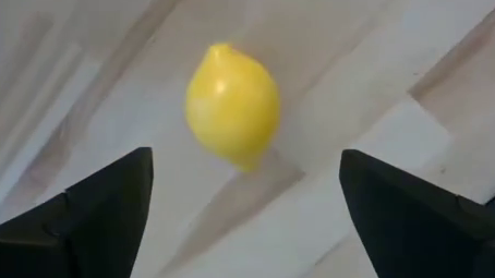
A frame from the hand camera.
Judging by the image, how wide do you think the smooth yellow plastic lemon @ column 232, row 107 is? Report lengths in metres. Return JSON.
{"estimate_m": 0.044}
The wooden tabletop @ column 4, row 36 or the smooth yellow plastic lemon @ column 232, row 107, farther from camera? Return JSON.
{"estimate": "wooden tabletop"}
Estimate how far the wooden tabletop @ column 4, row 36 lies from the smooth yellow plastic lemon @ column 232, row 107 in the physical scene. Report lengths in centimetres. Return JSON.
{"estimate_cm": 11.7}
